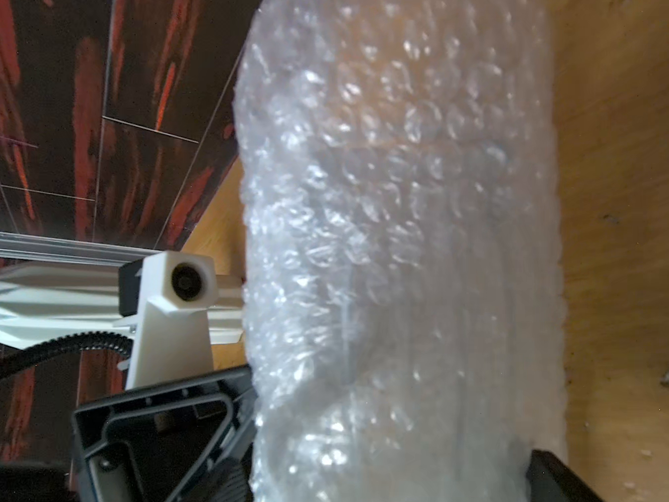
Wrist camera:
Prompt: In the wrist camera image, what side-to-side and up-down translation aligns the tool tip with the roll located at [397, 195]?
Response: Move the gripper 0.4 cm to the right and 7.0 cm up.

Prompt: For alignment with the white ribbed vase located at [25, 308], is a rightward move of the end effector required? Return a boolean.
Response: false

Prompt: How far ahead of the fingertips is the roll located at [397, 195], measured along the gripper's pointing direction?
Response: 1.9 cm ahead.

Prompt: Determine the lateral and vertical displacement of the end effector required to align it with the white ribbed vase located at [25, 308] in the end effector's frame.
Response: To line the gripper up with the white ribbed vase located at [25, 308] in its own frame, it should move 30.8 cm to the left and 5.9 cm down.

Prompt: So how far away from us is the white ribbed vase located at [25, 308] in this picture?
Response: That's 28.9 cm.

